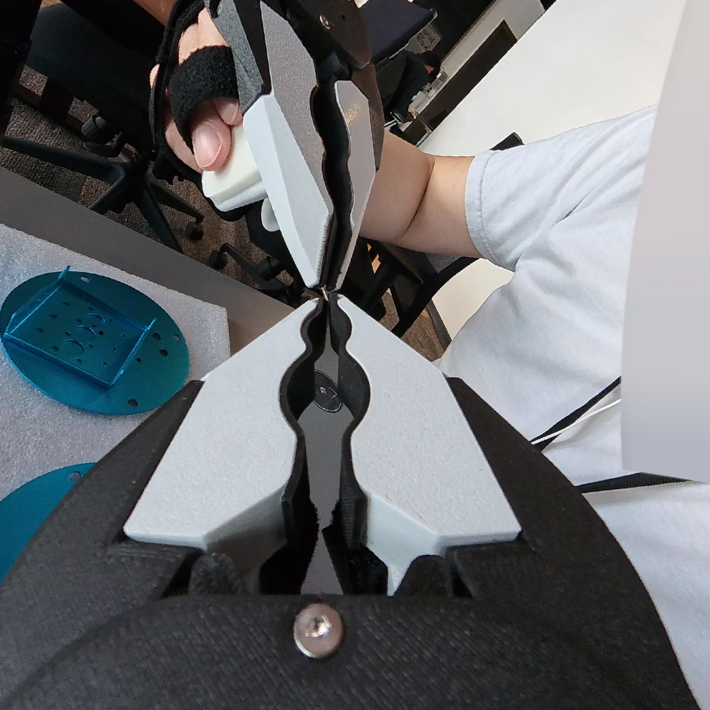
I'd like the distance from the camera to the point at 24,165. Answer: 114.9 cm.
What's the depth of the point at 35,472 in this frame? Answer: 13.8 cm.
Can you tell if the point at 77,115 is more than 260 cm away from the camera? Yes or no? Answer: No.
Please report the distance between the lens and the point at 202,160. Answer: 16.6 cm.
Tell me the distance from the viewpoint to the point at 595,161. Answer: 32.4 cm.
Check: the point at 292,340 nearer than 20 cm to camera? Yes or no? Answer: Yes.
